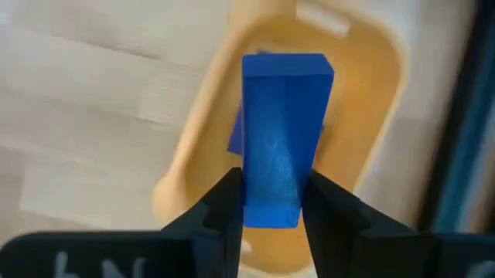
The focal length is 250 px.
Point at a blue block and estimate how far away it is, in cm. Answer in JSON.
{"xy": [288, 79], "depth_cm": 6.7}
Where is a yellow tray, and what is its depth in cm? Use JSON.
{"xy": [267, 28], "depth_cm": 19.7}
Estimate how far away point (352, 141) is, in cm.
19.1
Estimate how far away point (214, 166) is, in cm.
20.4
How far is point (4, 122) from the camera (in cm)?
20.0
